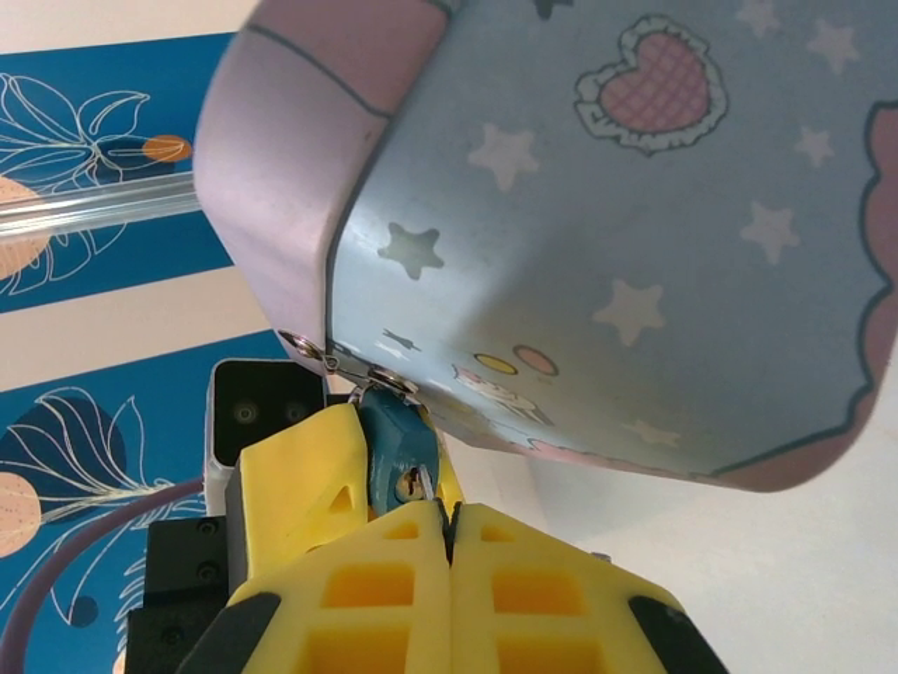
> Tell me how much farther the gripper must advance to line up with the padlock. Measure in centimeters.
Approximately 1.8 centimeters
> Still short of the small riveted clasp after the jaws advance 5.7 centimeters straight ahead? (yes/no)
No
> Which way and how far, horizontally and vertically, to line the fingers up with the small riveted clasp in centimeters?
Left: 1.6 centimeters, then up: 1.1 centimeters
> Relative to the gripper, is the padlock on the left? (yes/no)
Yes
